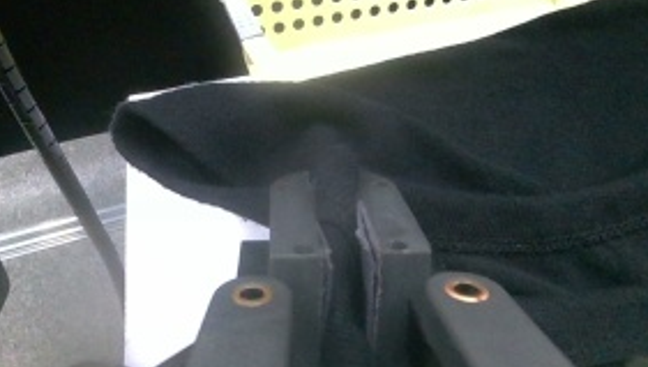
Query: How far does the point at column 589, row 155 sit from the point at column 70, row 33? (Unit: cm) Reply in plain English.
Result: The estimated distance from the point at column 589, row 155 to the point at column 70, row 33 is 113.9 cm.
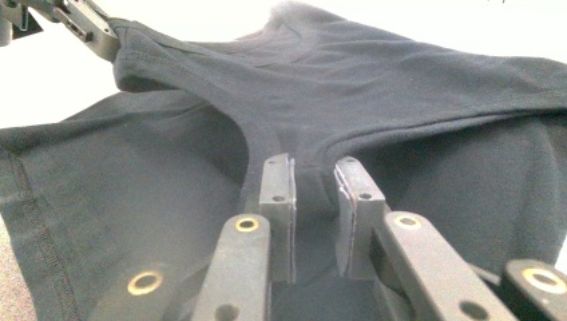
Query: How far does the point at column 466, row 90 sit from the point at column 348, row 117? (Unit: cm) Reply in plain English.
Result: The estimated distance from the point at column 466, row 90 to the point at column 348, row 117 is 9.6 cm.
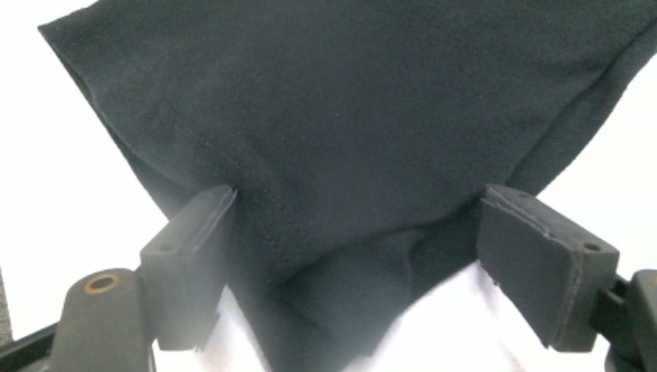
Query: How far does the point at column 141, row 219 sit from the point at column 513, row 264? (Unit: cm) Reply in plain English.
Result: The estimated distance from the point at column 141, row 219 to the point at column 513, row 264 is 12.2 cm.
